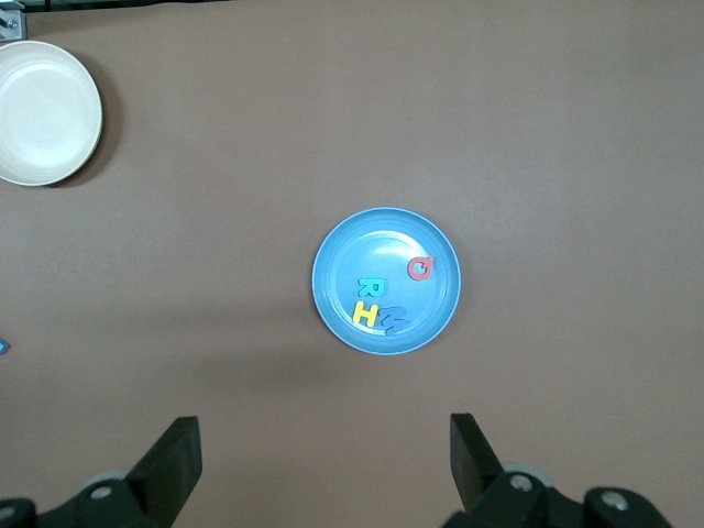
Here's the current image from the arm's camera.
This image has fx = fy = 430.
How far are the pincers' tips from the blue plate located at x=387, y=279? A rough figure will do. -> 17 inches
